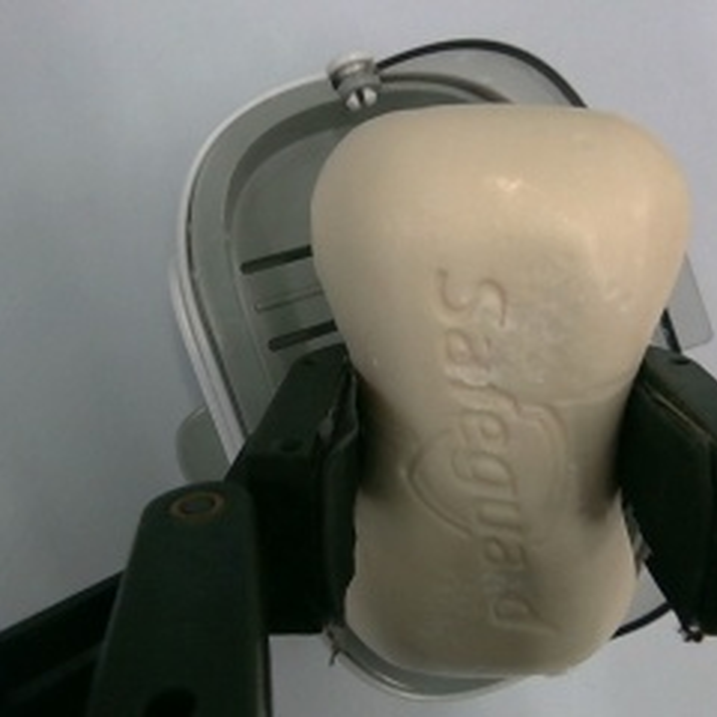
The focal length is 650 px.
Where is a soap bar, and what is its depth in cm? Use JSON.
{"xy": [500, 210], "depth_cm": 7.4}
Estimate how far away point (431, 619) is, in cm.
9.4
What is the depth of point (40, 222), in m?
0.159
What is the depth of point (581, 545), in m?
0.090
